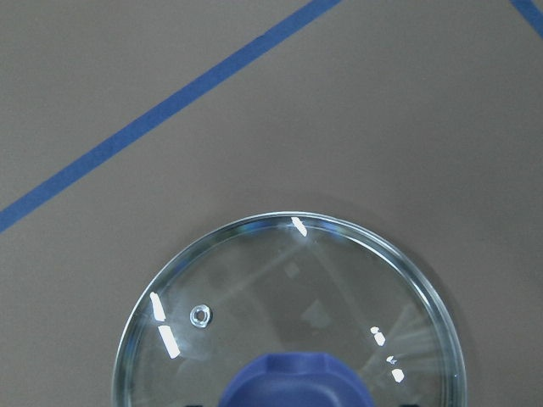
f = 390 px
The spot at pixel (389,250) has a depth from the camera of 209 mm.
The spot at pixel (362,133) is at a depth of 222 mm.
The camera depth at the spot at pixel (530,119) is 222 mm.
From where the picture was taken, the spot at pixel (1,315) is about 215 mm away.
